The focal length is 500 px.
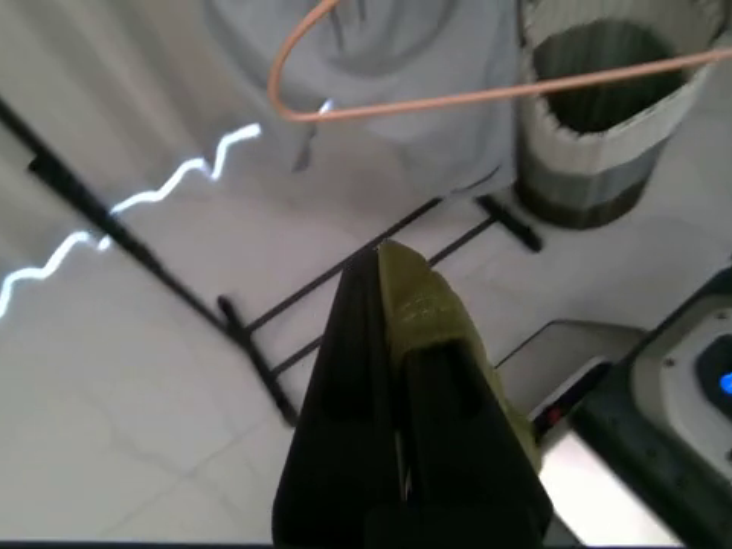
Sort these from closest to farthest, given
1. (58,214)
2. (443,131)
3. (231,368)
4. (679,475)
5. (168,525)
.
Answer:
1. (679,475)
2. (443,131)
3. (168,525)
4. (231,368)
5. (58,214)

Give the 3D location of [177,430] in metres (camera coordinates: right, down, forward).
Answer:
(-0.459, 0.383, 1.182)

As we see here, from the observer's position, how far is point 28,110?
1.178m

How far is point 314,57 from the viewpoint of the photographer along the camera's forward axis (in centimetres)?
76.5

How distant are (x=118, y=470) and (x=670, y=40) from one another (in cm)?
155.6

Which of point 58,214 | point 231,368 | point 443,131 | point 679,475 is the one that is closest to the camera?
point 679,475

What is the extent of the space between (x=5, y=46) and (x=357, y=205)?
0.918 m

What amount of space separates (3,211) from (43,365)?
439mm

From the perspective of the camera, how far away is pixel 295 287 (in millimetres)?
1331

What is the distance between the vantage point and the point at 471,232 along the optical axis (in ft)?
4.305

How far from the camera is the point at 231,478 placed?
3.633 ft

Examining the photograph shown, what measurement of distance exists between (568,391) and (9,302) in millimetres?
1545

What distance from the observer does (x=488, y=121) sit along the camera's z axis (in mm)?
842

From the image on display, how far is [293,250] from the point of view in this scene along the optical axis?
1387 millimetres

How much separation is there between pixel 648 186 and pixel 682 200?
8.1 centimetres

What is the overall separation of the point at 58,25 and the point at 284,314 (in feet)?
2.819

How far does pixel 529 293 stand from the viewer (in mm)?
1215

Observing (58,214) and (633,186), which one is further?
(58,214)

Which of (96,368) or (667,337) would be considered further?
(96,368)

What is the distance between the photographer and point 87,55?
1.171 metres

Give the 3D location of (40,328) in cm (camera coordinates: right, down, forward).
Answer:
(-94.8, 15.8, 138.5)

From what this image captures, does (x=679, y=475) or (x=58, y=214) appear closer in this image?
(x=679, y=475)

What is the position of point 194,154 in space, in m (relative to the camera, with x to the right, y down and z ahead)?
(-0.552, -0.386, 1.572)
